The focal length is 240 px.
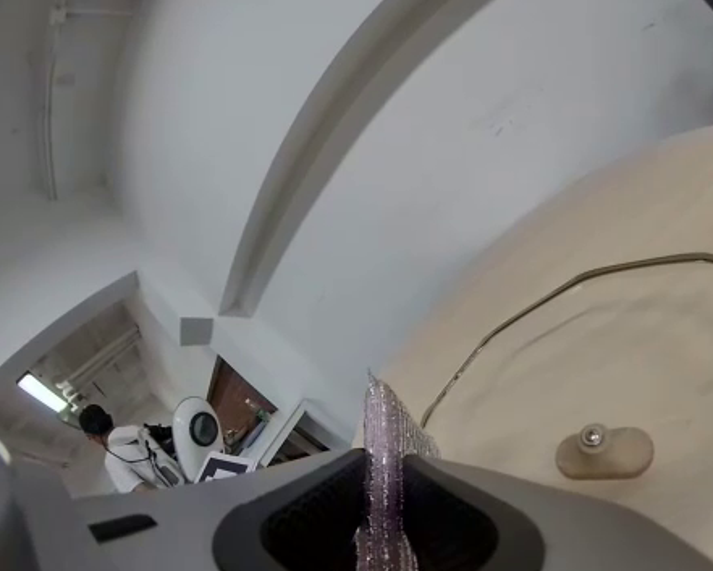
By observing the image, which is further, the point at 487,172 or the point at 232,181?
the point at 232,181

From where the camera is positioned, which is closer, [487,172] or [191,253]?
[487,172]

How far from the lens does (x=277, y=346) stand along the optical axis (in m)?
1.53

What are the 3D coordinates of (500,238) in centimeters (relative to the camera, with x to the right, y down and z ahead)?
(46.1, -16.5, 71.8)

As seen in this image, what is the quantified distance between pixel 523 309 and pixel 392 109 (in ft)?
2.49

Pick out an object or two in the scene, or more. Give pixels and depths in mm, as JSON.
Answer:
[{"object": "scourer", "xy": [390, 484], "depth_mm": 86}]

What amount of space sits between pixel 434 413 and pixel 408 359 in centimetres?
24.9

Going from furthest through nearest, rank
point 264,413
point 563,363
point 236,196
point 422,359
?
point 264,413
point 236,196
point 422,359
point 563,363

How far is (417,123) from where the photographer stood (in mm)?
728

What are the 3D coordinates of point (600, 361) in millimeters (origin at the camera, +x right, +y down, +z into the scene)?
(236, 65, 162)

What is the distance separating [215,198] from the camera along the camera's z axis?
1026 millimetres

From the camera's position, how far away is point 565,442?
0.13m

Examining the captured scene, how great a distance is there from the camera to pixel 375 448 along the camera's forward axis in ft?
0.32

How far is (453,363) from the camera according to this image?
0.39 meters

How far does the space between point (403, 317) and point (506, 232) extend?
54.9cm

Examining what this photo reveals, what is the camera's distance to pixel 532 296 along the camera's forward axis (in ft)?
1.14

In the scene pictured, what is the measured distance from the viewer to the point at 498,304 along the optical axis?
42.3cm

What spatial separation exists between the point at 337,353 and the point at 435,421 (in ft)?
3.55
